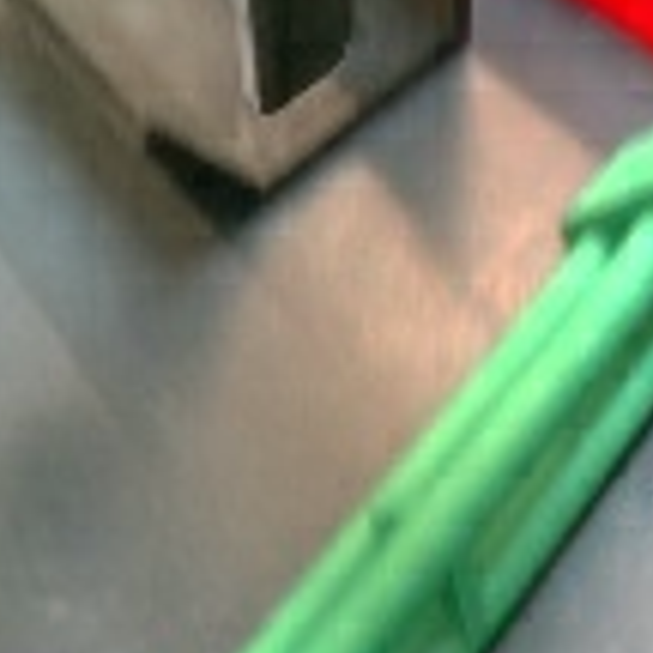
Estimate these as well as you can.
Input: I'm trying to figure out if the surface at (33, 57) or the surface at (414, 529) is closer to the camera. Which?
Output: surface at (414, 529)
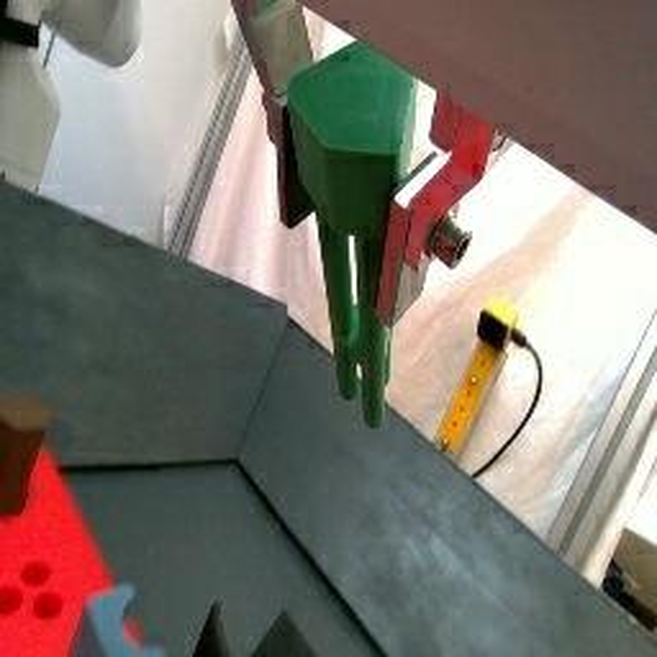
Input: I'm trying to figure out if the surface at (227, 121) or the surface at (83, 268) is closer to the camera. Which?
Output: surface at (83, 268)
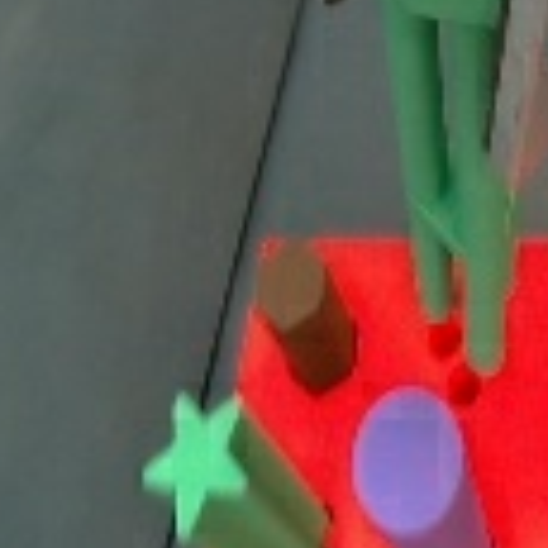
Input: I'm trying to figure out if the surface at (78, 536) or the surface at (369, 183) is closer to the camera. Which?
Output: surface at (78, 536)
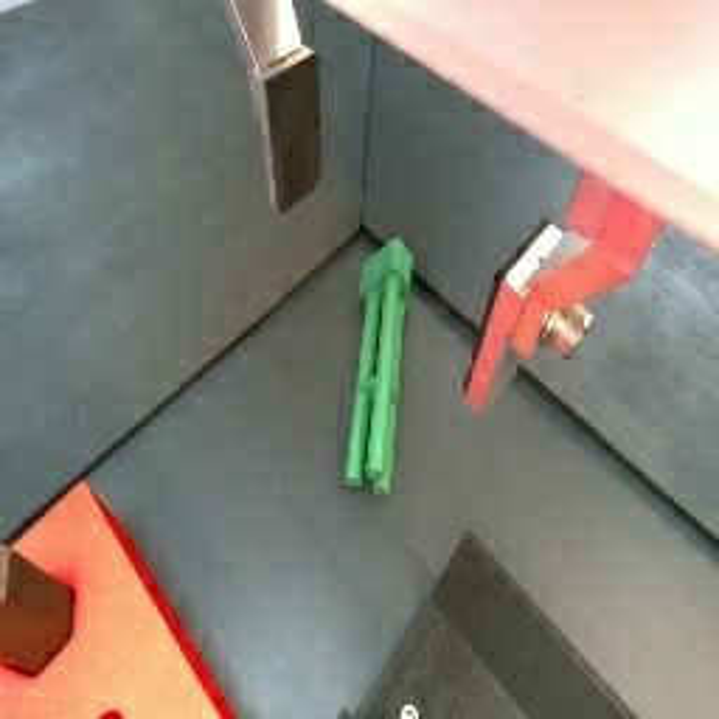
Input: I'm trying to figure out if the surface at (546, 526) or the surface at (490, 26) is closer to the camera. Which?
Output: surface at (490, 26)
